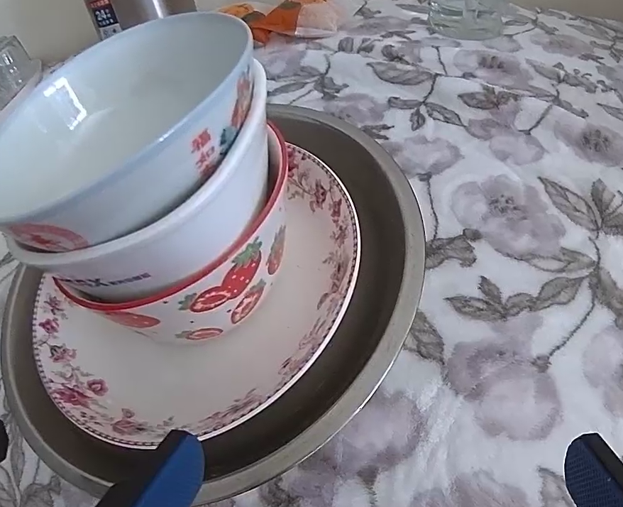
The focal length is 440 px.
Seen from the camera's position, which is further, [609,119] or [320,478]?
[609,119]

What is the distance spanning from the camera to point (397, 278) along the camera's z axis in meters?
0.175

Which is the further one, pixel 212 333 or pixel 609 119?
pixel 609 119

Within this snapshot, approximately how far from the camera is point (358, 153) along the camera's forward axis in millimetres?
227

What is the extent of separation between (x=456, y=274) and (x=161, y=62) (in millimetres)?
188

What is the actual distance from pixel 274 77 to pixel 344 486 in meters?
0.355

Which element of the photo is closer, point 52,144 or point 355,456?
point 52,144

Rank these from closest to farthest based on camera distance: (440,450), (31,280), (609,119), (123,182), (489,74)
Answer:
(123,182) < (440,450) < (31,280) < (609,119) < (489,74)

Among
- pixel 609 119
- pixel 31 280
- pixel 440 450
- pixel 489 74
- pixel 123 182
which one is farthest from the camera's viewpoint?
pixel 489 74

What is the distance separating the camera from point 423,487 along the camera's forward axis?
0.564 feet

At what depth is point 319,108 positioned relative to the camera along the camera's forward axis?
35.4 centimetres

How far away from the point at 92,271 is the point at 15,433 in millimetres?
195

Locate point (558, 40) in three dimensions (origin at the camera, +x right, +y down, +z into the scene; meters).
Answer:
(0.263, -0.251, 0.393)

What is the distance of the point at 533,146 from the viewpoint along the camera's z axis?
0.933ft

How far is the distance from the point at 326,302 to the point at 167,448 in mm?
110

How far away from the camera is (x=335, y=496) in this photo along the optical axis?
177 millimetres

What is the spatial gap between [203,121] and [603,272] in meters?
0.232

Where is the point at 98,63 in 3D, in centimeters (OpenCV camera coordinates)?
(-9.8, -8.7, 16.7)

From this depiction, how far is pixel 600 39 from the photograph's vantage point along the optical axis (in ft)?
1.297

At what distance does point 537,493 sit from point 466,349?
0.082m

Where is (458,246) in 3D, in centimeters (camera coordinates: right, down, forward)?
(8.6, -0.5, 24.7)

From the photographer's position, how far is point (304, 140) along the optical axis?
0.250 metres

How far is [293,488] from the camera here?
0.183 meters
